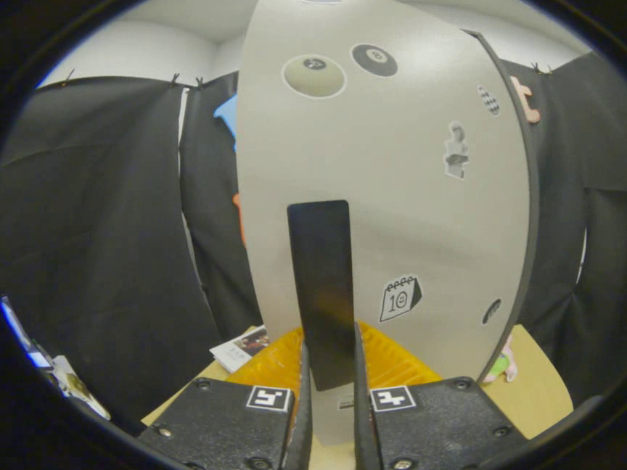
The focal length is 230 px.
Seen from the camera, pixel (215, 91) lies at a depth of 86.7 cm.
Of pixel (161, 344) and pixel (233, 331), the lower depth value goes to pixel (161, 344).
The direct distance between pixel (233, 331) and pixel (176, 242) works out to 57.1 cm.
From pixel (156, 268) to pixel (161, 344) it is 41.9 cm.
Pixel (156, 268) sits 83.4 cm from the camera.
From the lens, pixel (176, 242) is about 92.5 cm away.
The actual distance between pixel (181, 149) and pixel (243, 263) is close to 71.4 cm.
